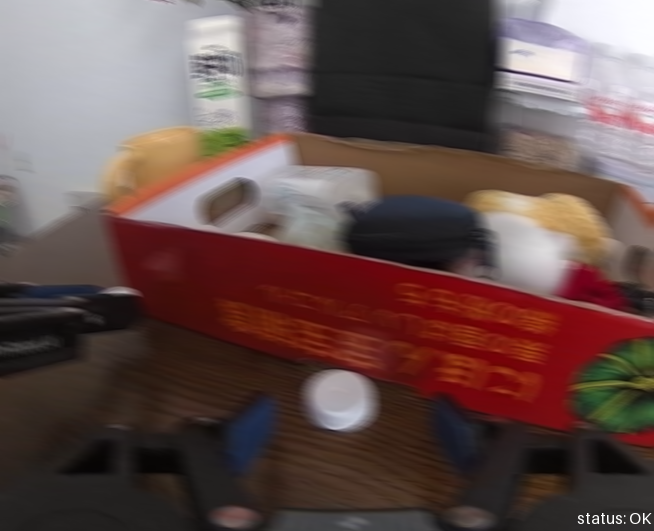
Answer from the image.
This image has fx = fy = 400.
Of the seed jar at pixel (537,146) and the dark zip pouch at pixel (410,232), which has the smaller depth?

Looks like the dark zip pouch.

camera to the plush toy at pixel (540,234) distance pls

Depth: 7.1 inches.

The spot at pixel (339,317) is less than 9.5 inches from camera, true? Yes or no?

yes

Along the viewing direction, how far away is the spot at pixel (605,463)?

Roughly 2.5 inches from the viewpoint.

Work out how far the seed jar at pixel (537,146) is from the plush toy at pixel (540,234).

That's roughly 12.8 inches.

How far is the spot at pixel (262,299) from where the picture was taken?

Close to 7.2 inches.

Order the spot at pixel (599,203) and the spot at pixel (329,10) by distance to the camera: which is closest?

Should be the spot at pixel (599,203).

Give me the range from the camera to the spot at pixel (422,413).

6.6 inches or so.

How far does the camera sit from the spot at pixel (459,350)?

Approximately 5.9 inches.

